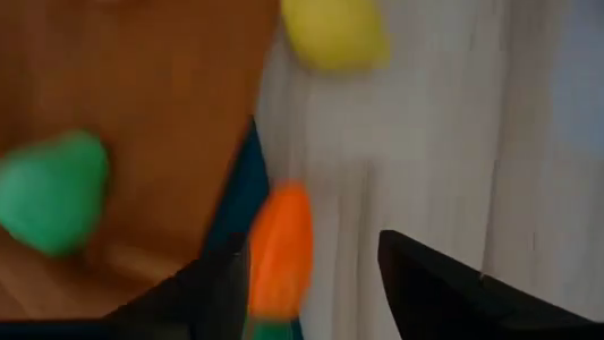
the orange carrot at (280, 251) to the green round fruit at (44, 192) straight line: 12 centimeters
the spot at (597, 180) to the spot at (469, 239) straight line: 9 centimeters
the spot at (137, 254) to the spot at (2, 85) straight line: 11 centimeters
